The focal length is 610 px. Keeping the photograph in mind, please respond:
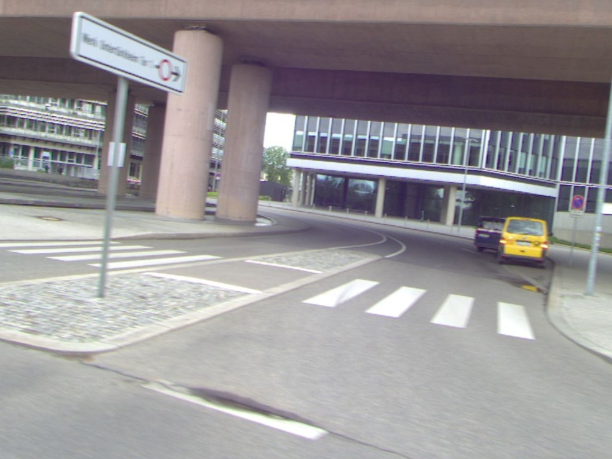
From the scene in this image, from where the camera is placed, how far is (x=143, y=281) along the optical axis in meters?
9.57

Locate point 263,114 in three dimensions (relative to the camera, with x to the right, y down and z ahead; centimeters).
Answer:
(-201, -532, 2952)

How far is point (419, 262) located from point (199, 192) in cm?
996

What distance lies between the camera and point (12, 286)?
26.5 ft

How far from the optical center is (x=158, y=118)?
49192 millimetres

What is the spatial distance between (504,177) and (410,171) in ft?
32.8

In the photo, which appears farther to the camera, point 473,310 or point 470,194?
point 470,194

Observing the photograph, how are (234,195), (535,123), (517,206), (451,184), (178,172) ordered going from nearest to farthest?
(178,172) → (234,195) → (535,123) → (451,184) → (517,206)

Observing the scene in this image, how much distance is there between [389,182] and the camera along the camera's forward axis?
77562 millimetres

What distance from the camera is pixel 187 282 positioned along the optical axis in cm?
994

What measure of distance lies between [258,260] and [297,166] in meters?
59.8

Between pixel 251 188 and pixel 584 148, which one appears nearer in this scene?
pixel 251 188

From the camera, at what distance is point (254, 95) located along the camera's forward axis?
2910 centimetres

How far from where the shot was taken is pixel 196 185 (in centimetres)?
2501

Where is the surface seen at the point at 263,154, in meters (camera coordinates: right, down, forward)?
(-2.09, -3.52, 29.90)

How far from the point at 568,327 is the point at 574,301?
12.7 ft

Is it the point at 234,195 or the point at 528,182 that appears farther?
the point at 528,182

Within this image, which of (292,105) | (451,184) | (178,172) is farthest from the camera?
(451,184)

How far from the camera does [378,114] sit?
135 ft

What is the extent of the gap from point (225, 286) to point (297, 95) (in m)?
30.6

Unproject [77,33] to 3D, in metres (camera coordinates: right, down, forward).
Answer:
(-2.56, -2.12, 6.92)

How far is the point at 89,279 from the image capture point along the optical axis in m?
9.21

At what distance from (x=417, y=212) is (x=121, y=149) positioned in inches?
1630
